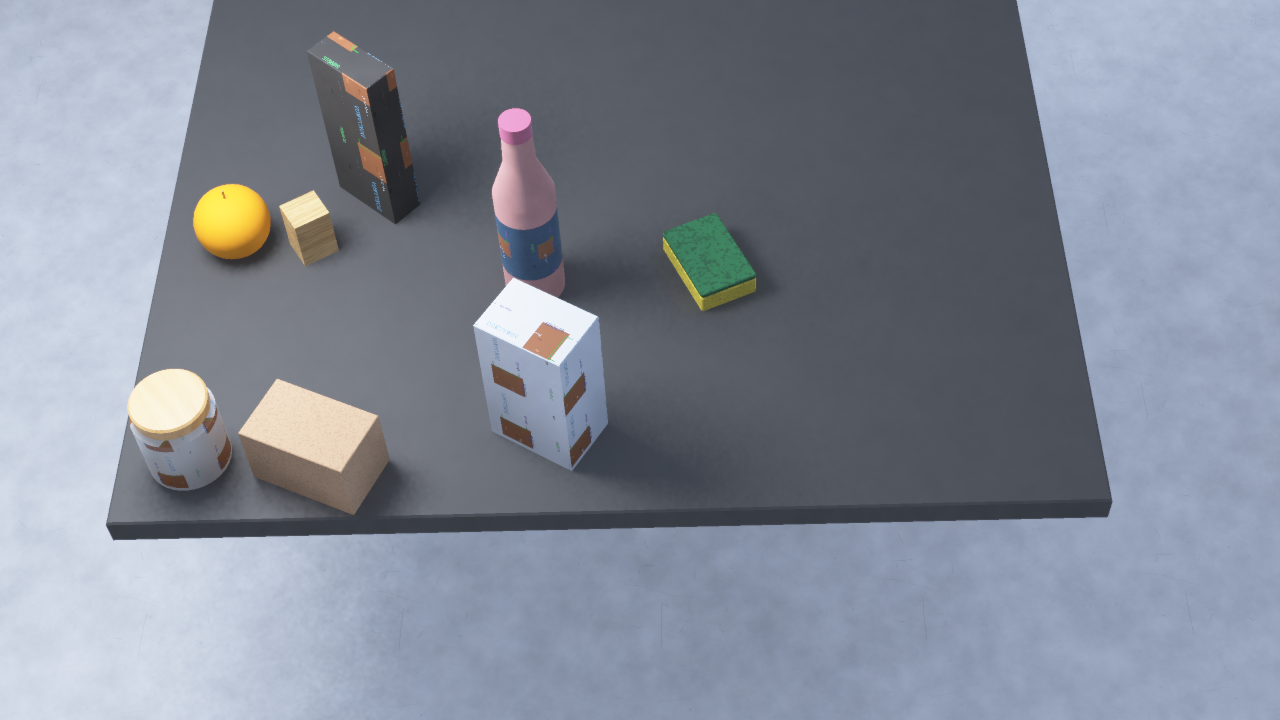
the jar at (179, 429)_width (m) = 0.08
width of the box at (315, 446) in scene (m) = 0.13
the jar at (179, 429) to the box at (315, 446) dist (m) = 0.12
the jar at (179, 429) longest dimension (m) = 0.11
